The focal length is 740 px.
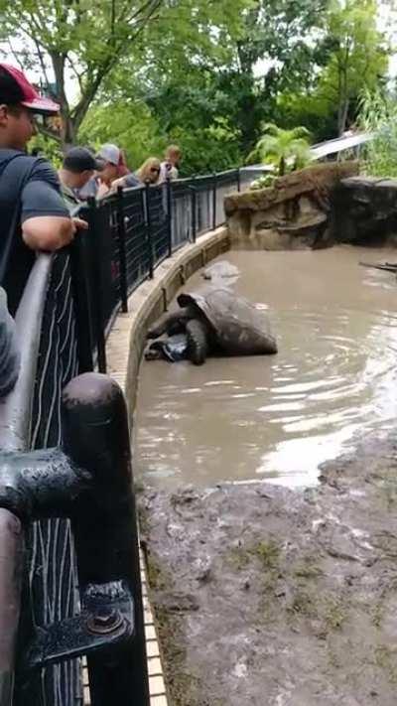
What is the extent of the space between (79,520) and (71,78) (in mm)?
15826

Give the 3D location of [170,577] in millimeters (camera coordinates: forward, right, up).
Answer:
(3035, -116, -918)

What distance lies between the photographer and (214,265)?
10.8 metres

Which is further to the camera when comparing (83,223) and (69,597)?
(83,223)

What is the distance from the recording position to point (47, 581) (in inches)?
43.8

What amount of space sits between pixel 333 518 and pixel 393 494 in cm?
44

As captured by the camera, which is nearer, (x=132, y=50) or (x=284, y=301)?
(x=284, y=301)

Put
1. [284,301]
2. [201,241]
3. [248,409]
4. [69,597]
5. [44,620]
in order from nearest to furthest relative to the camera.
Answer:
[44,620], [69,597], [248,409], [284,301], [201,241]

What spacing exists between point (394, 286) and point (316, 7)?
1365 centimetres

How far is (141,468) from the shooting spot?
13.5ft

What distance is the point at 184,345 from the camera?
6.16m

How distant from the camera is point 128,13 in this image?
542 inches

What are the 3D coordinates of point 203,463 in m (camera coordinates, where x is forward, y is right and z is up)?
(4.17, 0.03, -0.62)

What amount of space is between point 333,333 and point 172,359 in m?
1.87

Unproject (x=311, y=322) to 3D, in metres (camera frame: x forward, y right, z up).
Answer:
(7.59, 1.15, 0.31)

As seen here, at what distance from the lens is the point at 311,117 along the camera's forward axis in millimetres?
25859

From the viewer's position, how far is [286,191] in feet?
43.8

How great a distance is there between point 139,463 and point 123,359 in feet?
2.63

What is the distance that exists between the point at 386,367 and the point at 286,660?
3709 mm

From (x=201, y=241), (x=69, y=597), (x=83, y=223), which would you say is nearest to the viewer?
(x=69, y=597)

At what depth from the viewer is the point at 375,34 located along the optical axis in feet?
83.3

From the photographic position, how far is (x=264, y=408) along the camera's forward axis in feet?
16.4

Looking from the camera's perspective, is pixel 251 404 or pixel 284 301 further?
pixel 284 301
